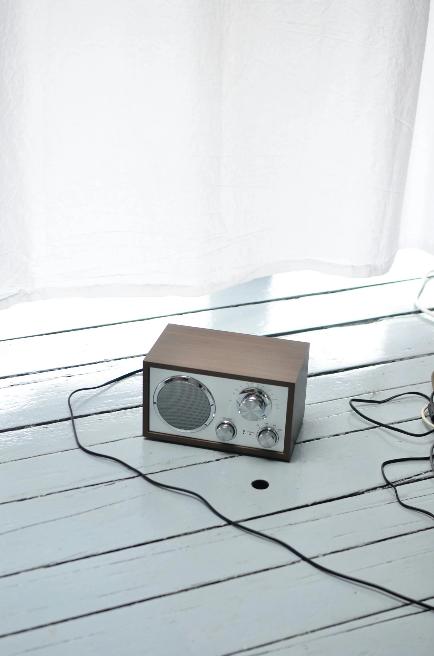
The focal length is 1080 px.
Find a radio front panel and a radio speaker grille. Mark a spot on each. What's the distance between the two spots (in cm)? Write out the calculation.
Radio front panel: pixel (217, 409), depth: about 152.2 cm
Radio speaker grille: pixel (183, 405), depth: about 153.1 cm
Difference across the image: about 4.8 cm
Depth difference = 153.1 - 152.2 = 0.9 cm
Total distance = sqrt(difference across the image^2 + depth difference^2) = sqrt(4.8^2 + 0.9^2) = 4.9 cm
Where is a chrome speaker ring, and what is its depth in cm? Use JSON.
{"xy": [198, 387], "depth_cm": 150.5}
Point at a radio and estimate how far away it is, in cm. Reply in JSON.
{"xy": [225, 390], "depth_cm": 150.4}
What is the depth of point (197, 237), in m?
1.93
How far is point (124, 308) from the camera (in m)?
2.00
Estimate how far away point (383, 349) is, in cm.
187.3
